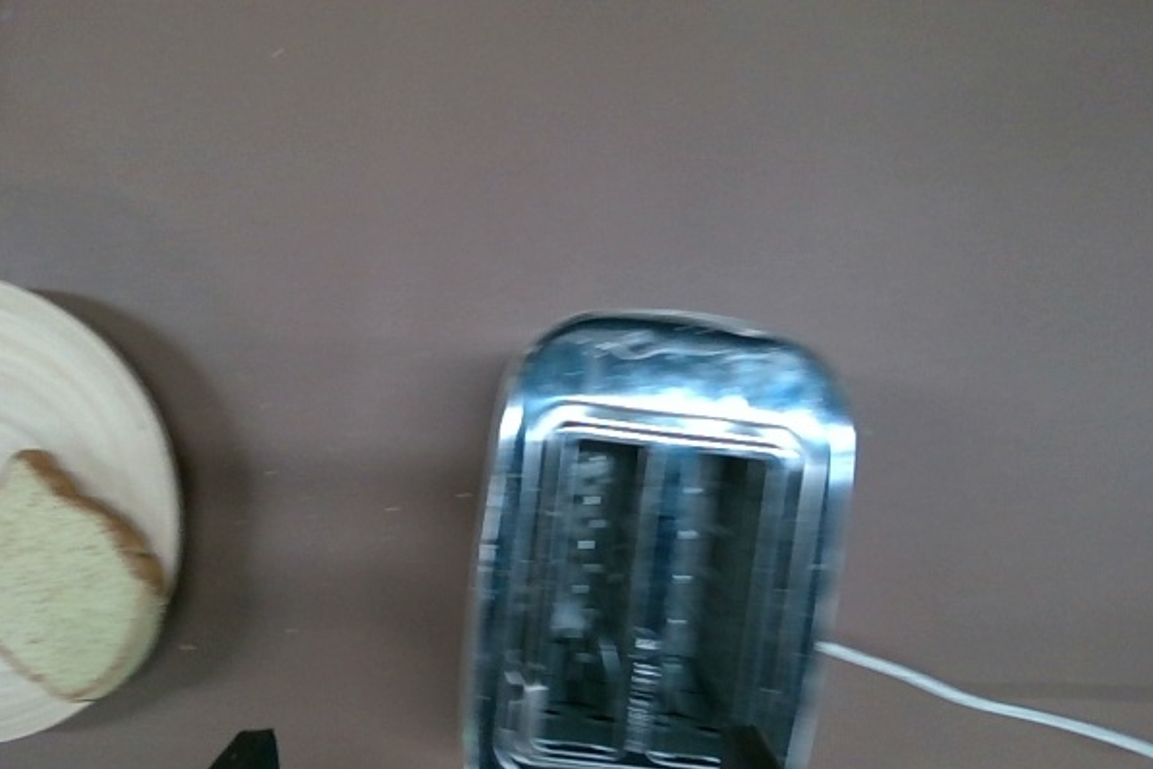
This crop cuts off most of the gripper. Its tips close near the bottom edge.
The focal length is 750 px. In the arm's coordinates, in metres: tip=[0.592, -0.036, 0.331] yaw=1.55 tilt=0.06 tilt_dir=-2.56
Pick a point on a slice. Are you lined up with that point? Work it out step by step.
Slice: at (62, 584)
Spot straight below the gripper: (533, 579)
Offset right in the picture ≈ -0.304 m
Offset up in the picture ≈ -0.031 m
Picture right, in the arm's axes = (cos(yaw), sin(yaw)) = (cos(1.55), sin(1.55)) = (0.021, 1.000)
Picture up, in the arm's axes = (-sin(yaw), cos(yaw)) = (-1.000, 0.021)
Move = offset right × picture right + offset up × picture up = -0.304 × (0.021, 1.000) + (-0.031) × (-1.000, 0.021) = (0.025, -0.305) m
New position = tip + move = (0.592, -0.036) + (0.025, -0.305) = (0.617, -0.341) m
Distance to move = √(0.025² + (-0.305)²) = 0.306 m
Lined up (within 0.02 m)? 0.306 ≥ 0.02, so no
